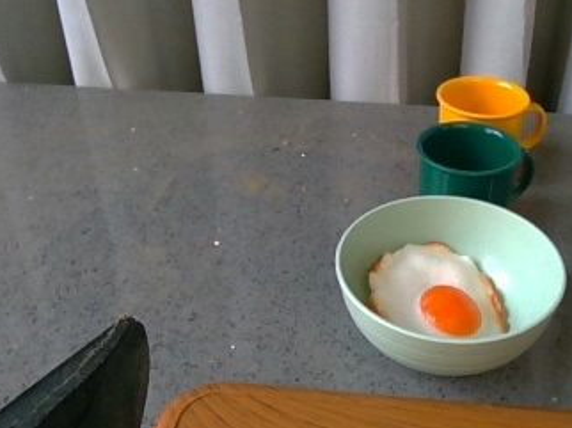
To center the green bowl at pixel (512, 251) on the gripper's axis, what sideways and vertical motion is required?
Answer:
right by 0.084 metres / down by 0.180 metres
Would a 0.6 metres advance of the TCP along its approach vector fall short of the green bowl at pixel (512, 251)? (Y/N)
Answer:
N
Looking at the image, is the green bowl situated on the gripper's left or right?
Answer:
right
